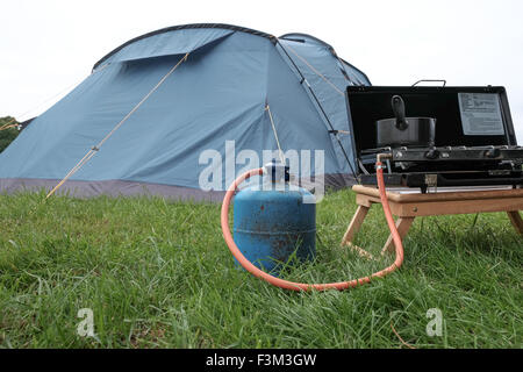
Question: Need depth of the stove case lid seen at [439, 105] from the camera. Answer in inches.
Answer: 58.6 inches.

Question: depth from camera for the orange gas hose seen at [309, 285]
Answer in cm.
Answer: 108.5 centimeters.

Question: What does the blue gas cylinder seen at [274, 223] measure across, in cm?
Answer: 22.1 centimeters.

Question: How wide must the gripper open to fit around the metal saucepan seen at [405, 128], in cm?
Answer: 15.4 centimeters.

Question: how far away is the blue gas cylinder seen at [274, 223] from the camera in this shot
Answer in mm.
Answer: 1206 millimeters.

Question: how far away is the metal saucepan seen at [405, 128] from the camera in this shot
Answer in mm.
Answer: 1261 millimeters.

